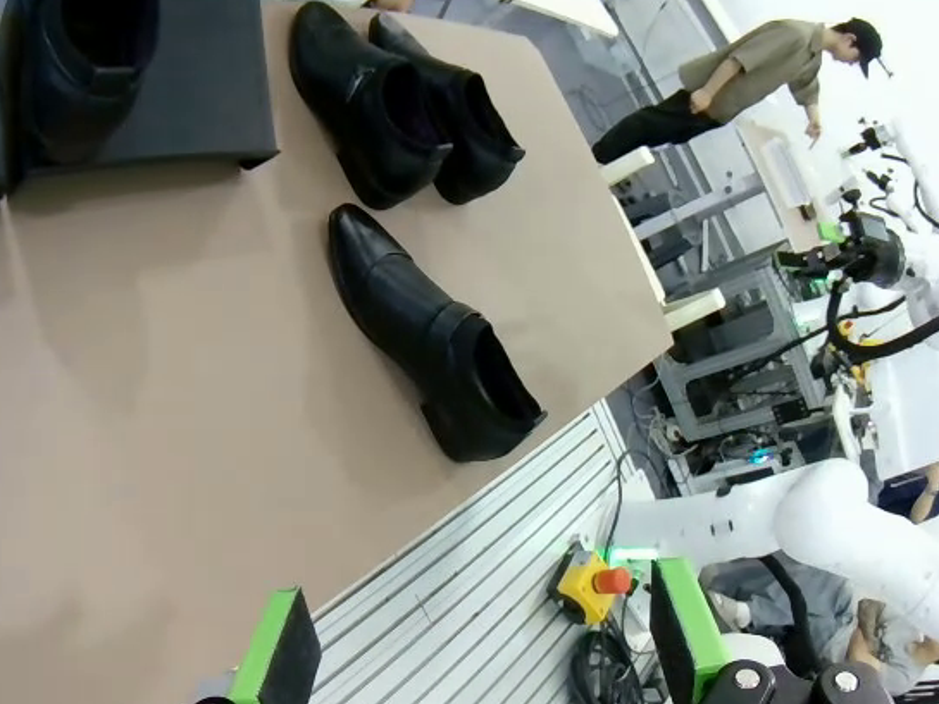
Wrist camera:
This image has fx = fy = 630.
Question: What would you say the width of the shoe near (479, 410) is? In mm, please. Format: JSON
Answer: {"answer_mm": 80}

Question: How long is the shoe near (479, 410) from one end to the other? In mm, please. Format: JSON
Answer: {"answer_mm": 271}

